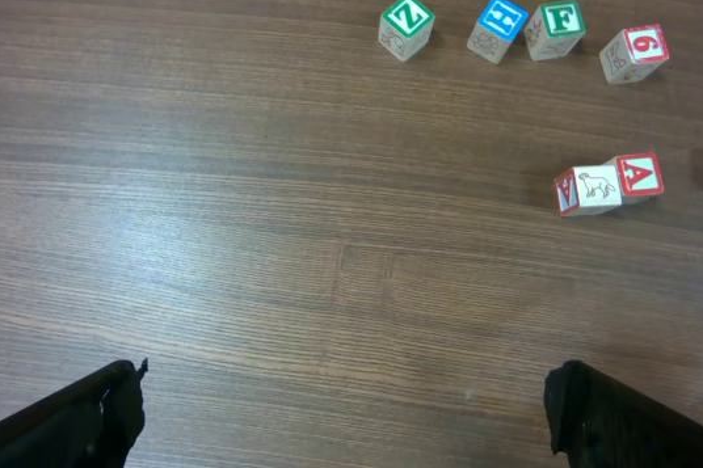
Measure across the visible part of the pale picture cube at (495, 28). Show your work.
Actual size ≈ 3.1 cm
Endpoints: (479, 18), (513, 40)
Size in pixels = sqrt((513 - 479)^2 + (40 - 18)^2) = 40 px
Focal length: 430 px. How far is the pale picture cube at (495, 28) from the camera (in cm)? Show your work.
Depth = focal length * actual size / size in pixels = 430 * 3.1 / 40 = 33.3 cm
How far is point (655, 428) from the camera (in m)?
0.067
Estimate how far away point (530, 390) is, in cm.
29.5
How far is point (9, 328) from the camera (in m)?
0.302
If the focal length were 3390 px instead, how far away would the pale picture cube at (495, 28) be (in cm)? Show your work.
Depth = focal length * actual size / size in pixels = 3390 * 3.1 / 40 = 262.7 cm
